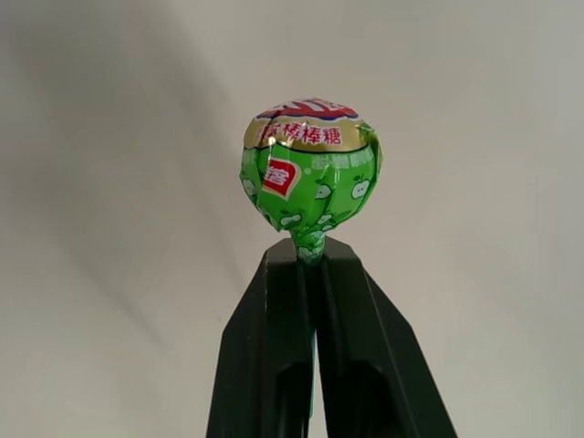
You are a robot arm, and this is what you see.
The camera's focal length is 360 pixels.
the surface at 232,371 depth:
2.4 inches
the green lollipop at 310,173 depth:
2.7 inches
the surface at 286,286 depth:
2.8 inches
the surface at 270,250 depth:
3.3 inches
